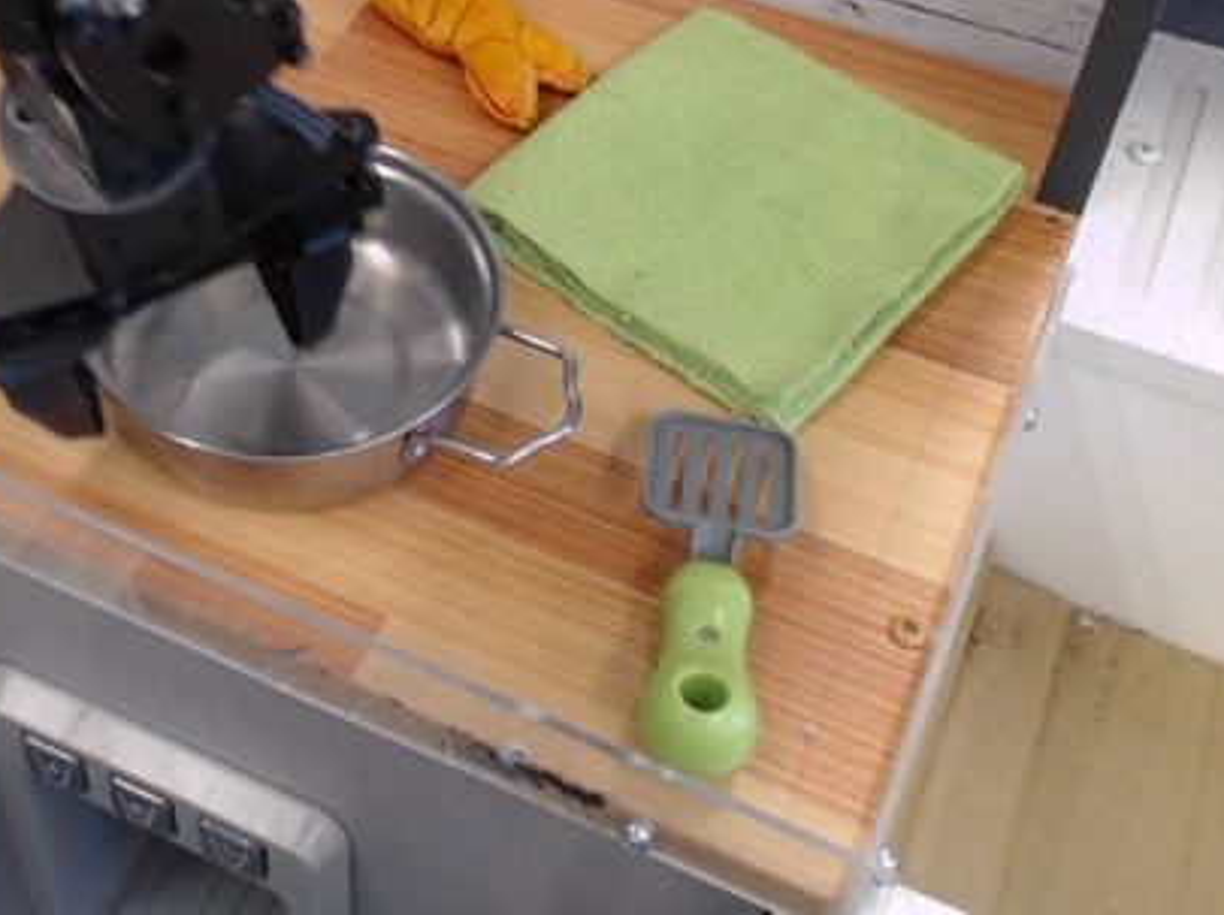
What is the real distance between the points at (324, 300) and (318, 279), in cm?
1.3
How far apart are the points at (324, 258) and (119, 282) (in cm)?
4.7
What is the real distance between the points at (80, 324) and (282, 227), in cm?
4.7
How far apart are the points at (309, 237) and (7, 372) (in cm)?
6.7
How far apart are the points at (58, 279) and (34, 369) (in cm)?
2.2
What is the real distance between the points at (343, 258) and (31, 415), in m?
0.074
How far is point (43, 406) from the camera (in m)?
0.388
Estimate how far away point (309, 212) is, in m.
0.385
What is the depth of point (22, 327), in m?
0.373
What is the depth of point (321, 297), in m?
0.404
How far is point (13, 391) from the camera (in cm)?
37.5
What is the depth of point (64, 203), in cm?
32.1
